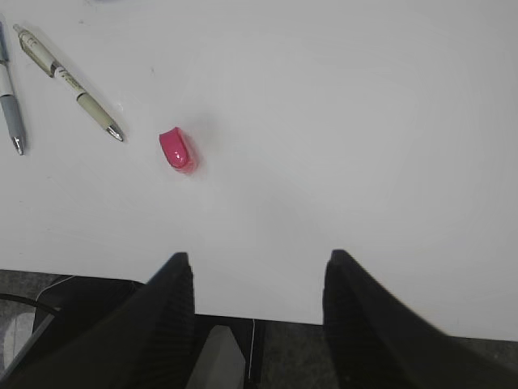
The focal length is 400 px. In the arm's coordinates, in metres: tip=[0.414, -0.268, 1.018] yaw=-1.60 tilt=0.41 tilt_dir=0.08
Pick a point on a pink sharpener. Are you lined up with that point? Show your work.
Pink sharpener: at (178, 149)
Spot straight below the gripper: (264, 202)
Error right in the picture ≈ -0.070 m
Error up in the picture ≈ 0.047 m
Picture right, in the arm's axes = (cos(yaw), sin(yaw)) = (cos(-1.60), sin(-1.60)) = (-0.029, -1.000)
Picture up, in the arm's axes = (-sin(yaw), cos(yaw)) = (1.000, -0.029)
Move = error right × picture right + error up × picture up = -0.070 × (-0.029, -1.000) + 0.047 × (1.000, -0.029) = (0.049, 0.069) m
Target = tip + move = (0.414, -0.268) + (0.049, 0.069) = (0.463, -0.199) m
Length of the move = √(0.049² + 0.069²) = 0.085 m
Lined up (within 0.02 m)? 0.085 ≥ 0.02, so no
